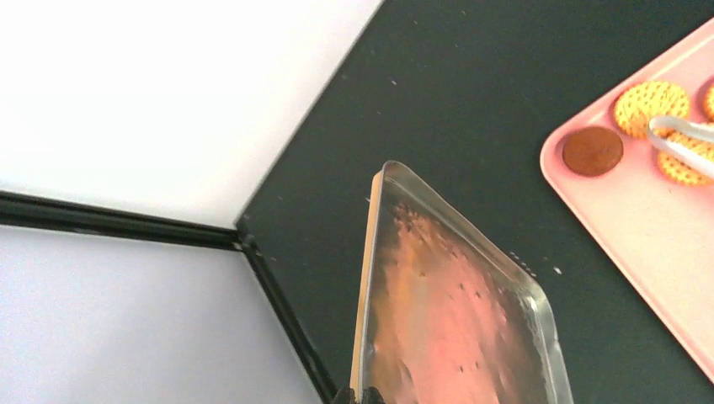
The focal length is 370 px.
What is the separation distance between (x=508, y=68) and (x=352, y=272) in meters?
0.29

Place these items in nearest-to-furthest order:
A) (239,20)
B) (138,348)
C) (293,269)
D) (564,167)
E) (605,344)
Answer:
1. (605,344)
2. (564,167)
3. (138,348)
4. (239,20)
5. (293,269)

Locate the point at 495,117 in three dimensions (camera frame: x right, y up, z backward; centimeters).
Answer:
(14.3, 9.2, -38.5)

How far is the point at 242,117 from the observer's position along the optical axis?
1.778ft

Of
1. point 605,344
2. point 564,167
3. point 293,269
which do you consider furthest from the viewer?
point 293,269

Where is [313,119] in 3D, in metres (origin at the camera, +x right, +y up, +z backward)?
(-0.072, 0.133, -0.568)

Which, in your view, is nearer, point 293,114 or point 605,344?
point 605,344

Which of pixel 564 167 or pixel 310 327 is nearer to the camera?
pixel 564 167

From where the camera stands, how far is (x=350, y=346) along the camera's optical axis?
0.45 meters

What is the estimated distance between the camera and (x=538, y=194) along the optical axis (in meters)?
0.34

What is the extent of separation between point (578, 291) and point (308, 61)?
1.489 feet

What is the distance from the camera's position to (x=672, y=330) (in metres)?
0.27

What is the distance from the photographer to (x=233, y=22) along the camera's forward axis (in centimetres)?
45.4

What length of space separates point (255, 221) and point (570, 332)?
471mm

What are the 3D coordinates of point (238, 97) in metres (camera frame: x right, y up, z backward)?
(-0.172, 0.153, -0.519)

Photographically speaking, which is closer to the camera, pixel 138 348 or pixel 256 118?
pixel 138 348

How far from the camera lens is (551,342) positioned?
0.984ft

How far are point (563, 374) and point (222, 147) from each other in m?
0.51

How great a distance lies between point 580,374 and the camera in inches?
11.71

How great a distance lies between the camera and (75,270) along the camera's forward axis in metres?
0.44

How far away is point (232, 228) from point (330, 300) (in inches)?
11.12

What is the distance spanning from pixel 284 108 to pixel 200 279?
29.2cm

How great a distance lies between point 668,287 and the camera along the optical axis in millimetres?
272
